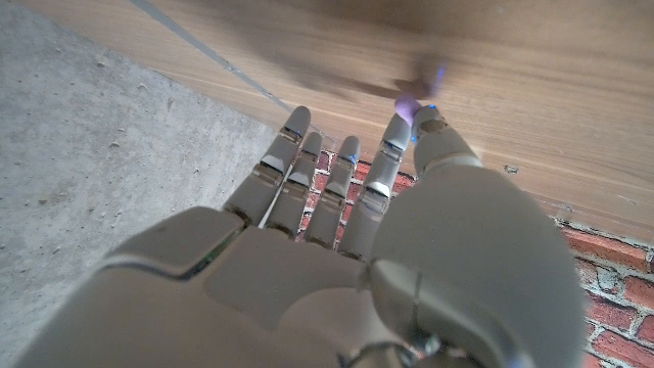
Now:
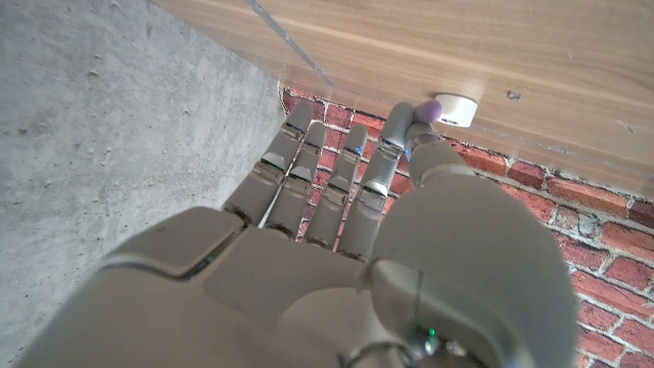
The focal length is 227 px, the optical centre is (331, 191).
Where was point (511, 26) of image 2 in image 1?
[500, 128]
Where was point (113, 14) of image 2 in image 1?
[140, 94]
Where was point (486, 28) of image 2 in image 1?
[477, 127]
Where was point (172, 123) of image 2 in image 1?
[182, 181]
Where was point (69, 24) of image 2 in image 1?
[100, 105]
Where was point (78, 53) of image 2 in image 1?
[104, 129]
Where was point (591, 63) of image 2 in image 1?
[582, 158]
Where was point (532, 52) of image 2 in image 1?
[524, 145]
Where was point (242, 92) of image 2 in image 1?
[251, 148]
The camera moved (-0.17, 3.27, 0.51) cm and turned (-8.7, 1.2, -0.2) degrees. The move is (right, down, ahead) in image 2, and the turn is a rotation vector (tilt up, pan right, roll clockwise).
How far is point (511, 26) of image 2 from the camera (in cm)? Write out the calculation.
Same point in image 1: (500, 128)
Lens distortion: small, but non-square pixels can throw off triangulation
Depth ≈ 13.6 cm
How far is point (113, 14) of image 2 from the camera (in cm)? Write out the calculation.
Same point in image 1: (140, 94)
Lens distortion: small, but non-square pixels can throw off triangulation
Depth ≈ 30.0 cm
